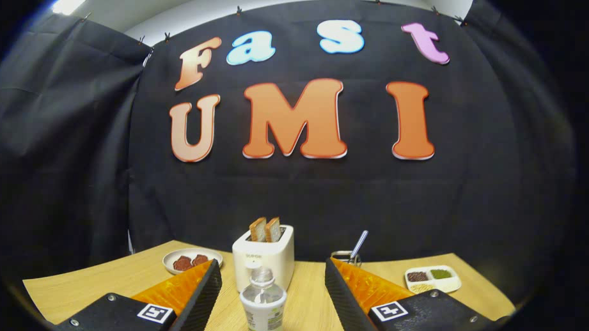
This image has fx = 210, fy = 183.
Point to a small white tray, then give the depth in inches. <432, 278>, 14 inches
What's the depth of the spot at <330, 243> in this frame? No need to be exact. 23 inches
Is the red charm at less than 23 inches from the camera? No red charm in view, so I can't say.
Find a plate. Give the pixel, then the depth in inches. <191, 260>, 18 inches
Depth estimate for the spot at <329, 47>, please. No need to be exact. 25 inches
